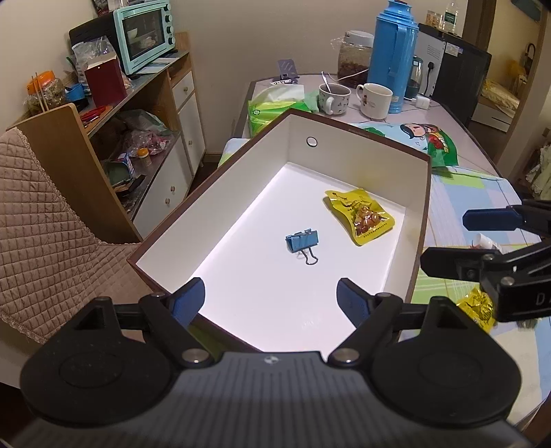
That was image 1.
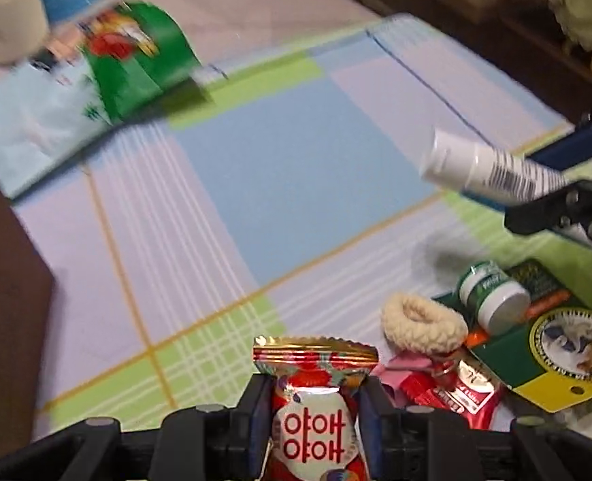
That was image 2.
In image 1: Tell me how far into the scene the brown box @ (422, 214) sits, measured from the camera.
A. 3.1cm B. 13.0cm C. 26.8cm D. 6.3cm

C

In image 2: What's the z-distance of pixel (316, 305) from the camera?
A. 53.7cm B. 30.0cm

B

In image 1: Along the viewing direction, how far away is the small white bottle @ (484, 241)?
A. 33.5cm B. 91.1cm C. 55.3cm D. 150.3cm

A

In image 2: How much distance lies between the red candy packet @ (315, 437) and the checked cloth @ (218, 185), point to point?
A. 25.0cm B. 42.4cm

A

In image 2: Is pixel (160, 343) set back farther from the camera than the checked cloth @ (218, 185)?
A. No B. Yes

A

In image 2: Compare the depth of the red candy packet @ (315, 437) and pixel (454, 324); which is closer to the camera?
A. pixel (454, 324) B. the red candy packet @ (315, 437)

B

